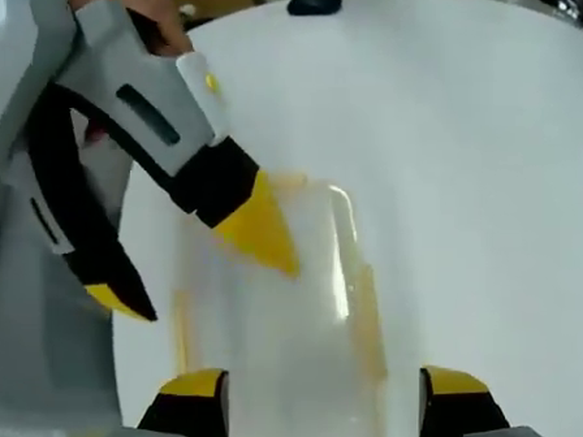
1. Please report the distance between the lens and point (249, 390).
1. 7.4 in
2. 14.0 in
1
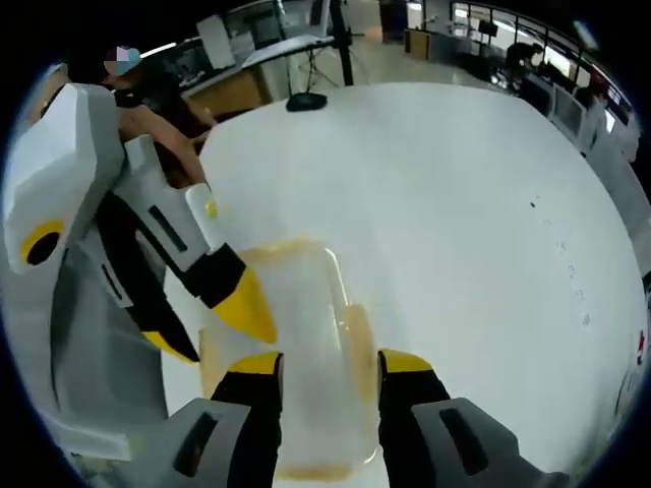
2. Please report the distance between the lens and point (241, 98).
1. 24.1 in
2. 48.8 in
2
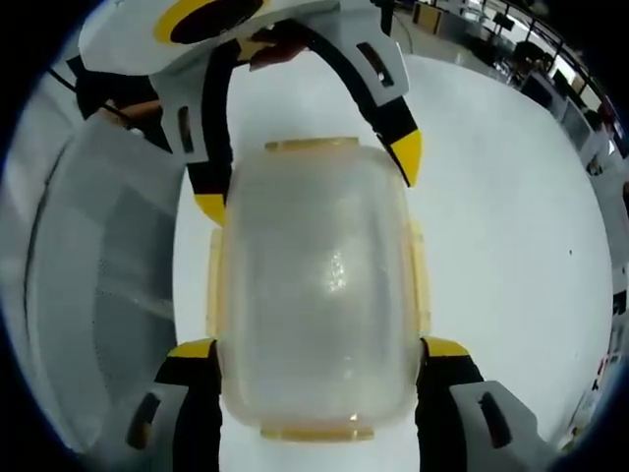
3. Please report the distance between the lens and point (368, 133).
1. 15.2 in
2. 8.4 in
2
